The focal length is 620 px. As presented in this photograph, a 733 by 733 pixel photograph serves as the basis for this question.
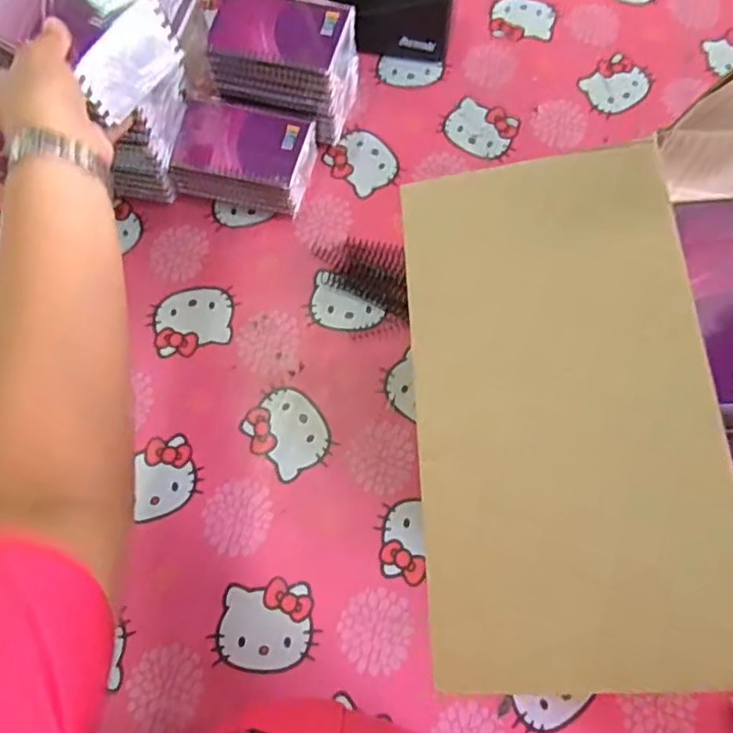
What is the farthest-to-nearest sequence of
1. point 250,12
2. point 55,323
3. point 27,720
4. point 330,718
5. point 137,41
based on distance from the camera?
point 250,12 → point 137,41 → point 55,323 → point 330,718 → point 27,720

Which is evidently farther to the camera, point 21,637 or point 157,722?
point 157,722

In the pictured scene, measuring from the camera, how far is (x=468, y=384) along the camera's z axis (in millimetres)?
300

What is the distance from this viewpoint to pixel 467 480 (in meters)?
0.29

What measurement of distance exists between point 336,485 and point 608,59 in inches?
23.32

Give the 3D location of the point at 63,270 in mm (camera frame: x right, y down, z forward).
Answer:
(-175, -55, 362)

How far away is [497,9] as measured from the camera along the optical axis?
0.78m

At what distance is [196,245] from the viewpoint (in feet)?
2.19

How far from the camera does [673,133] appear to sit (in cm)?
34.0

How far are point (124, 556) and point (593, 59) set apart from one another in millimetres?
741

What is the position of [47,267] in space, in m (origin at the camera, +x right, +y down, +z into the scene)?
(-0.183, -0.057, 0.360)

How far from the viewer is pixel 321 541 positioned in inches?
21.82

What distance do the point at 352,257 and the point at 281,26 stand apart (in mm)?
231

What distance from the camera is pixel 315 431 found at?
588mm

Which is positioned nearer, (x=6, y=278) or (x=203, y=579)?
(x=6, y=278)

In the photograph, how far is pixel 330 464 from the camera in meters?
0.58

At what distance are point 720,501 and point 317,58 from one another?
53.2 cm

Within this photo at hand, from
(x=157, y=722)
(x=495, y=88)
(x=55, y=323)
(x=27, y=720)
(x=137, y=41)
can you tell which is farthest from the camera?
(x=495, y=88)

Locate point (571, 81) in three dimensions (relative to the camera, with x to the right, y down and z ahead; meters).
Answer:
(0.238, -0.332, 0.732)

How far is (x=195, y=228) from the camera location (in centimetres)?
67.5

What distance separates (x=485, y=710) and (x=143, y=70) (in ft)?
1.88

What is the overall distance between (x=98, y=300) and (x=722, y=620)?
35.8 cm

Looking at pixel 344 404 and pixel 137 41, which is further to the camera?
pixel 344 404
